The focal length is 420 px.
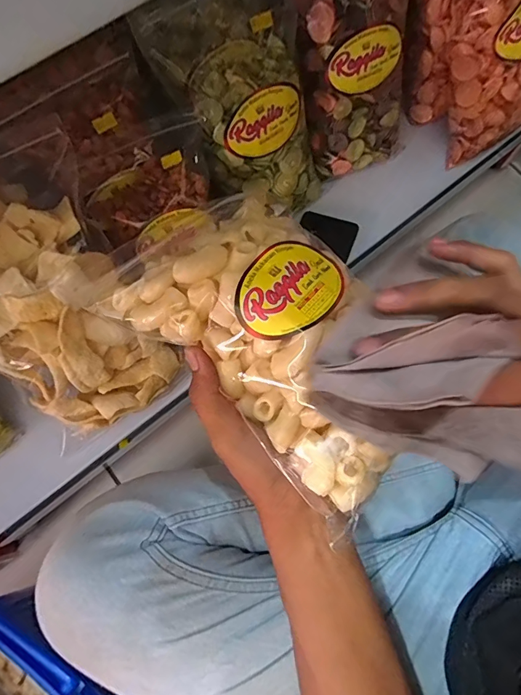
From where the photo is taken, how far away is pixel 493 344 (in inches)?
8.34

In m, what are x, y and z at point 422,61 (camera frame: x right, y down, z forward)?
(0.210, -0.371, 0.553)

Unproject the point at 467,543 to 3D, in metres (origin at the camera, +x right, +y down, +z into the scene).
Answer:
(0.200, 0.188, 0.409)

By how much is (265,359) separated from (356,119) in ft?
1.264

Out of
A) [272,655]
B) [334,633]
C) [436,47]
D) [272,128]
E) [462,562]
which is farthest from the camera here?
[436,47]

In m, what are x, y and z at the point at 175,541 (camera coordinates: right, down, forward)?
(-0.067, 0.152, 0.334)

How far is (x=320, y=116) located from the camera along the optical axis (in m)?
0.517

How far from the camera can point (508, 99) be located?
0.542 meters

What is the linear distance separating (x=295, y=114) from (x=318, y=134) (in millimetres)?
83

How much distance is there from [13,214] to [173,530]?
0.303 metres

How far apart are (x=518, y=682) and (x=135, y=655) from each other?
26.6 cm

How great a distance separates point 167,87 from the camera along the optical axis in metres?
0.412

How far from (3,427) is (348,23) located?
0.583 meters

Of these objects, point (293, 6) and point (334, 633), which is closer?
point (334, 633)

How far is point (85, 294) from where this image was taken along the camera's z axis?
39.0 cm

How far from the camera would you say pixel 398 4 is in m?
0.458

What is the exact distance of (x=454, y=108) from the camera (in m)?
0.549

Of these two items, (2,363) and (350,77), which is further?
(350,77)

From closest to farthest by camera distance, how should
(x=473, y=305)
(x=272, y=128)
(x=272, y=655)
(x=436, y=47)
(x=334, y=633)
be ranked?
(x=473, y=305)
(x=334, y=633)
(x=272, y=655)
(x=272, y=128)
(x=436, y=47)

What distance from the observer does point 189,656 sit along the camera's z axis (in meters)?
0.309

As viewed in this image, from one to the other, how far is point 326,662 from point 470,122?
61.5 centimetres

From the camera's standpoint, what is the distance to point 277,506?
29.8cm
